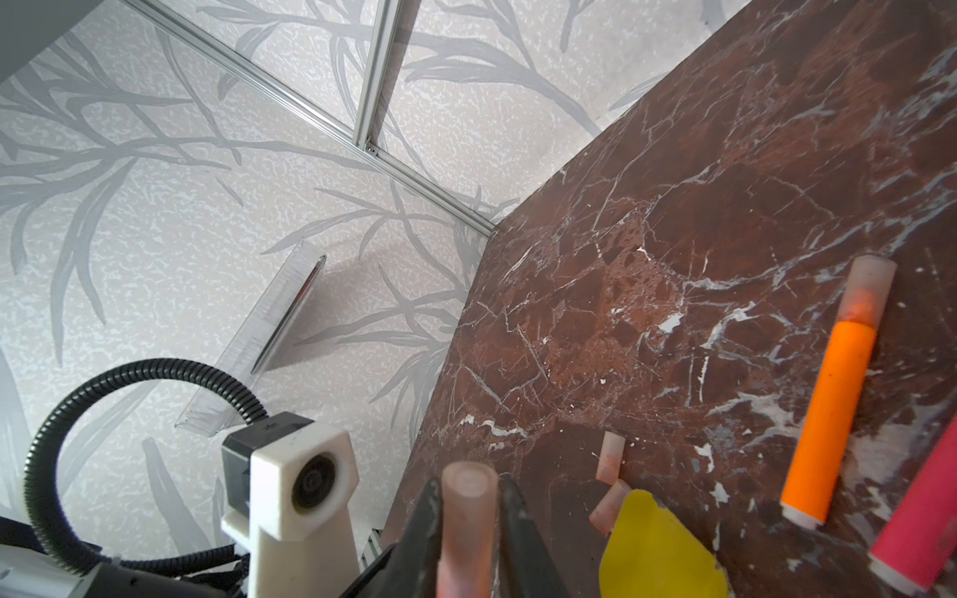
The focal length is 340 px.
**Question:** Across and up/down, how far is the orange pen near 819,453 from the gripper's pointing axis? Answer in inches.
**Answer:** right by 7 / down by 2

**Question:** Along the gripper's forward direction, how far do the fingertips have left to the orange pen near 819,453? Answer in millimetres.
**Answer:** 51

